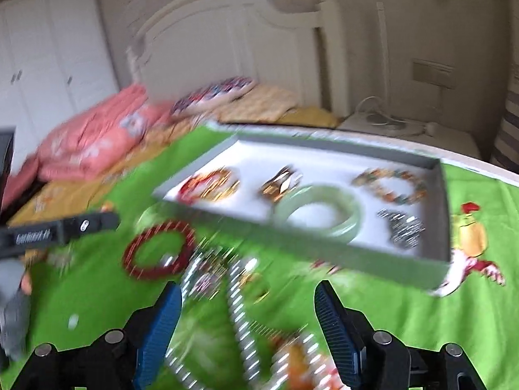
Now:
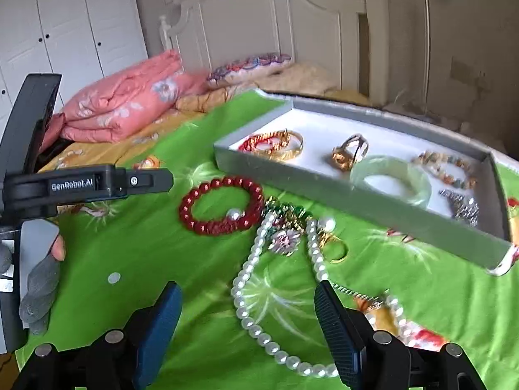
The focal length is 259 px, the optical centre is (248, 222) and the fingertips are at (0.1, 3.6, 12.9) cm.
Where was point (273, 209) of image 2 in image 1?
[203, 251]
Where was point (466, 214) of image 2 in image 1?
[405, 234]
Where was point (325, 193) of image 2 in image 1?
[255, 230]
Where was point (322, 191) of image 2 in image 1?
[251, 228]
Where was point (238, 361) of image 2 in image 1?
out of view
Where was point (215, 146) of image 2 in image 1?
[155, 193]
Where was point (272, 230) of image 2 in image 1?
[198, 273]
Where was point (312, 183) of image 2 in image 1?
[241, 222]
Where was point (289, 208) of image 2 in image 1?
[214, 251]
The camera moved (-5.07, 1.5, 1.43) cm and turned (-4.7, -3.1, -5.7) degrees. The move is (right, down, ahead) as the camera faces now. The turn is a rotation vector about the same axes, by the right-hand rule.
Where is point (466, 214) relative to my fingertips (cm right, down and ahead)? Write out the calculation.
In image 1: (405, 234)
Lens distortion: too large to triangulate
Depth by eye ≈ 16.7 cm
Right of the camera ≈ 19.1 cm
Down from the camera ≈ -0.7 cm
From the fingertips = (right, down, depth) - fingertips = (19.1, -0.7, 16.7) - (0.1, 3.6, 12.9) = (19.0, -4.3, 3.8) cm
If I closed now, would that point be between the fingertips? no
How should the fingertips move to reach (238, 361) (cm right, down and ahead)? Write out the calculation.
In image 1: out of view, so can't triangulate
Depth by eye ≈ 12.9 cm
Right of the camera ≈ -0.6 cm
Down from the camera ≈ 7.7 cm
From the fingertips = (right, down, depth) - fingertips = (-0.6, 7.7, 12.9) - (0.1, 3.6, 12.9) = (-0.7, 4.1, 0.0) cm
If I closed now, would that point be between the fingertips? no
